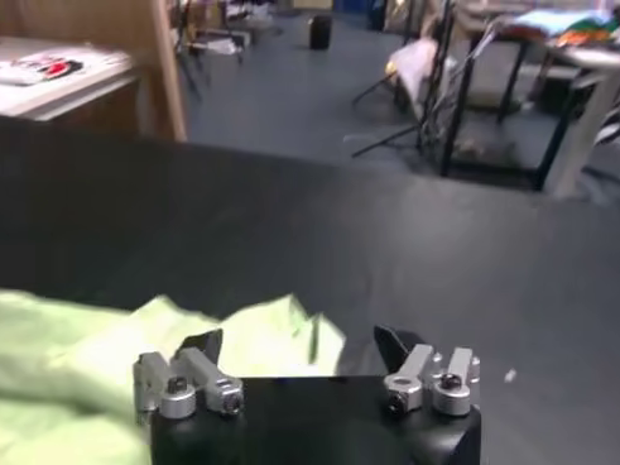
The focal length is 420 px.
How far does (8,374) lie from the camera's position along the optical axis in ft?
0.881

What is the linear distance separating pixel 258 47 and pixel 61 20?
12.400ft

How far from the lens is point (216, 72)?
3906 mm

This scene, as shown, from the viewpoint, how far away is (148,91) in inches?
48.84

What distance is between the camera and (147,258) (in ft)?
1.386

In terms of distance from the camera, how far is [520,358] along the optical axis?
1.140 ft

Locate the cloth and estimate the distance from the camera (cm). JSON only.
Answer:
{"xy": [0, 354], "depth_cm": 27.7}

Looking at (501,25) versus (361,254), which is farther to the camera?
(501,25)

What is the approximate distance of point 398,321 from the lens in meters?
0.371

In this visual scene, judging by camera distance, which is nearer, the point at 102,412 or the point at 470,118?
the point at 102,412

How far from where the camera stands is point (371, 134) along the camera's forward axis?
2.846 meters

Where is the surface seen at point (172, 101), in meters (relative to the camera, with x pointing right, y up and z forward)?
(-0.389, 0.368, 1.150)

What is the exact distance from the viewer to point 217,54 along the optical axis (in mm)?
4480

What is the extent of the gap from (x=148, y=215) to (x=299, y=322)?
0.248 meters

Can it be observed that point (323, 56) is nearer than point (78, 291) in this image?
No

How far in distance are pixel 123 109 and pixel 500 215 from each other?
3.762ft

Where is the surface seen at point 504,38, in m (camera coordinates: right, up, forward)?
(0.795, 0.796, 1.771)

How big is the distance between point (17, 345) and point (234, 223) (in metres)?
0.250
